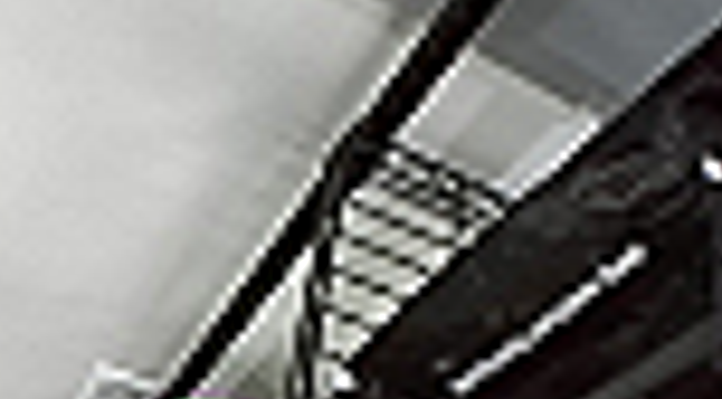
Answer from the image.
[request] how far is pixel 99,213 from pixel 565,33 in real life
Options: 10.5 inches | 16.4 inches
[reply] 16.4 inches
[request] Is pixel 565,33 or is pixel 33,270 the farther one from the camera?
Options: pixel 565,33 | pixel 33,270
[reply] pixel 33,270
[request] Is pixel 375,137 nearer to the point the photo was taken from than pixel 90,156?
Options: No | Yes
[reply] Yes
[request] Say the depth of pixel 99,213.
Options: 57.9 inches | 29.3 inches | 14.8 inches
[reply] 29.3 inches
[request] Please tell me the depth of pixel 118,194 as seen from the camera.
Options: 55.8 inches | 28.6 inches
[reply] 28.6 inches
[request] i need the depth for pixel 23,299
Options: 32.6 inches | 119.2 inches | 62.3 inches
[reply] 32.6 inches
